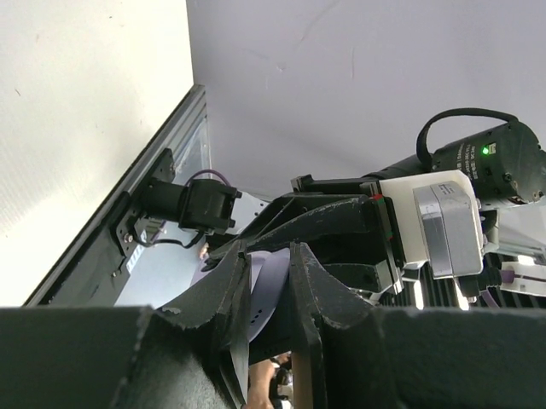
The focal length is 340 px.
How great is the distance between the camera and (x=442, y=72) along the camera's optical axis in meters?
0.602

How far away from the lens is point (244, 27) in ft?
2.005

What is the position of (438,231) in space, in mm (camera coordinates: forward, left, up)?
(201, -99, -14)

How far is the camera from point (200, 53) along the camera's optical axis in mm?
651

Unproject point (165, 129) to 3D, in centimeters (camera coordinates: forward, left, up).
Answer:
(50.8, 16.5, 12.0)

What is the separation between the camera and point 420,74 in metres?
0.613

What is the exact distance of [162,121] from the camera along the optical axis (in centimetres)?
48.4

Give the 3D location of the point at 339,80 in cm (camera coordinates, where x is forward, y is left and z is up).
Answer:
(65.0, -12.9, 24.8)

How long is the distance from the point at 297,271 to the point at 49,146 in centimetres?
28.2

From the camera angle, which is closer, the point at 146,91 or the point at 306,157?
the point at 146,91

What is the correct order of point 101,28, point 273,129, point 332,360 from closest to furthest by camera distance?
point 332,360 → point 101,28 → point 273,129

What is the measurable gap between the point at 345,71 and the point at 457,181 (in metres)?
0.476

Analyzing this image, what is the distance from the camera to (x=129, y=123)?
0.400 metres

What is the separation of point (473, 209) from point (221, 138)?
67.1 cm

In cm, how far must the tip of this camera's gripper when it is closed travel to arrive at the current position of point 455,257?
11.9

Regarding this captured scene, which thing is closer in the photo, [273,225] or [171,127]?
[273,225]

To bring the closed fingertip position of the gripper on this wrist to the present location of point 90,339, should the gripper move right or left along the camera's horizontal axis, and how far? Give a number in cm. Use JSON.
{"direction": "left", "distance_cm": 1.8}

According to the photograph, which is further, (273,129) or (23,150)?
(273,129)

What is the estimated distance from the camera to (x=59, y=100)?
28.7 cm

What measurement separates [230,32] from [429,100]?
0.400m

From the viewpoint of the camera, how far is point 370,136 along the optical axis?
28.58 inches

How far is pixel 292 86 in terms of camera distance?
2.222 feet

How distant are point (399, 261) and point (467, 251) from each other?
0.048m

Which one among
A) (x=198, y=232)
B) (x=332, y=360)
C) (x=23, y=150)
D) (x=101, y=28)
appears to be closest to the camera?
(x=332, y=360)

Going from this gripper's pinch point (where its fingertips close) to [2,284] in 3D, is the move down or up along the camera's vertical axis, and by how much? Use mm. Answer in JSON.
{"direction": "down", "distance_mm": 44}

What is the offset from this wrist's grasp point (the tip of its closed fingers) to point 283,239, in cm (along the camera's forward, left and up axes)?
(10.7, -0.8, -0.6)
